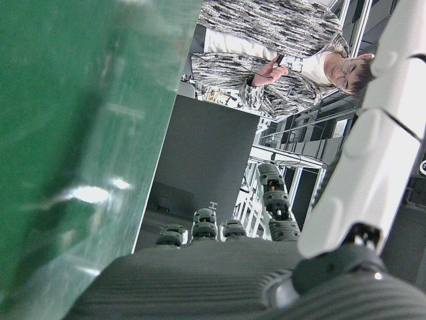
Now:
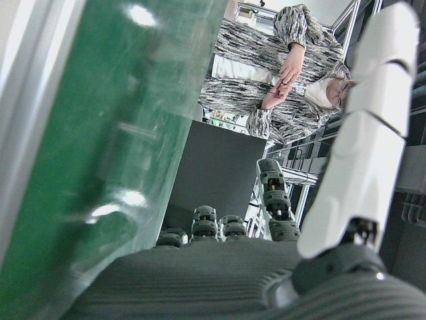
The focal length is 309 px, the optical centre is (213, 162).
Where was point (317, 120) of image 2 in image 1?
[314, 98]
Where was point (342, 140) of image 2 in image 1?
moved
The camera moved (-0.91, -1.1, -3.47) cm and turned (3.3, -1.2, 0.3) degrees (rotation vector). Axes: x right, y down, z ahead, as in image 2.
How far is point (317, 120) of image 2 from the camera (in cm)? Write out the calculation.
In image 1: (314, 98)
Lens distortion: small
Corrected for the turn = (314, 98) rotated by (-3.3, 1.2, -0.3) degrees = (320, 115)
Disparity in y = 115 - 120 = -5 px, too small to triangulate
Estimated depth ≈ 139.4 cm
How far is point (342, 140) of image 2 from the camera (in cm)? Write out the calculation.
In image 1: it moved, so can't triangulate
Estimated depth ≈ 8.1 cm
